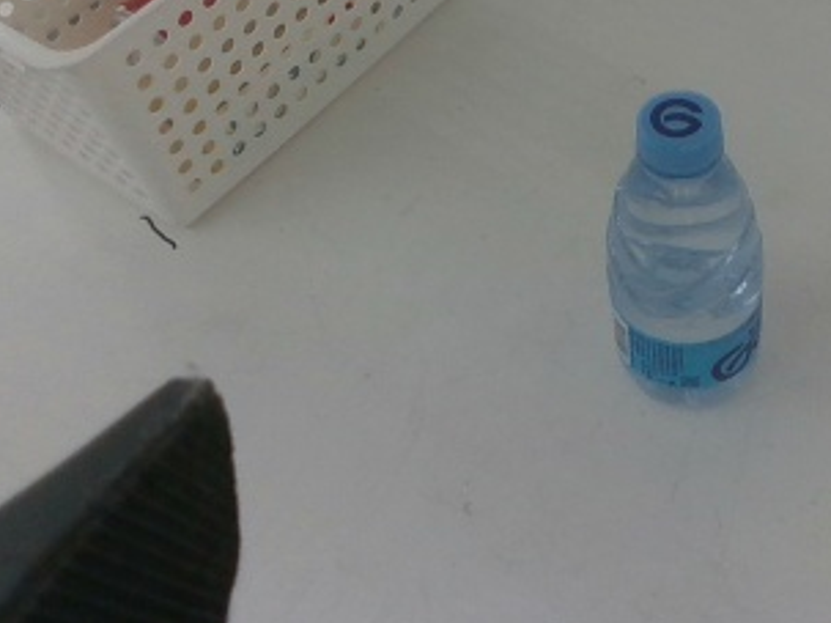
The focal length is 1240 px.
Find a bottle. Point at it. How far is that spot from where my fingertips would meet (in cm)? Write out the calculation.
Where the fingertips would meet: at (612, 470), depth ≈ 11.9 cm
Bottle: at (689, 253), depth ≈ 47.5 cm
Ahead = object depth - fingertip depth = 47.5 - 11.9 = 35.6 cm
Right of the fingertips ≈ 4.9 cm
Down from the fingertips ≈ 1.2 cm
Total distance = sqrt(ahead^2 + right^2 + down^2) = sqrt(35.6^2 + 4.9^2 + 1.2^2) = 36.0 cm
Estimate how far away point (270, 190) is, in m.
0.66
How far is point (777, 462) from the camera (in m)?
0.53
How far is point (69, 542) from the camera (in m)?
0.09
